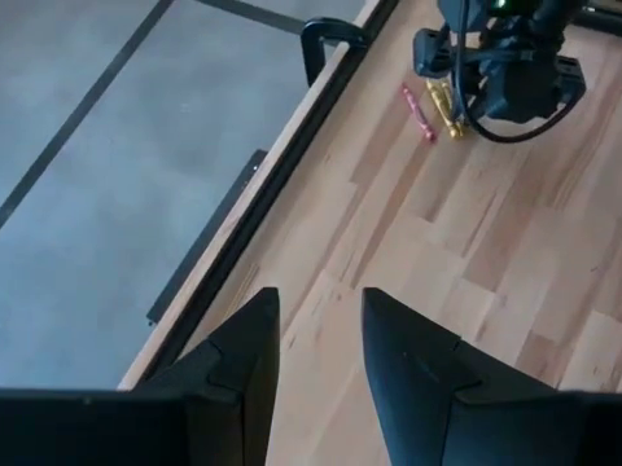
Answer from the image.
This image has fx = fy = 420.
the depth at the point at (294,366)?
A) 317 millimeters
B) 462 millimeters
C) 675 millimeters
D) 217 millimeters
B
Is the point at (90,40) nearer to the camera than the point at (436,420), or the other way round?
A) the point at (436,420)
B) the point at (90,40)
A
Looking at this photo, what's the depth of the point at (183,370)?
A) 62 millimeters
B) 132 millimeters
A
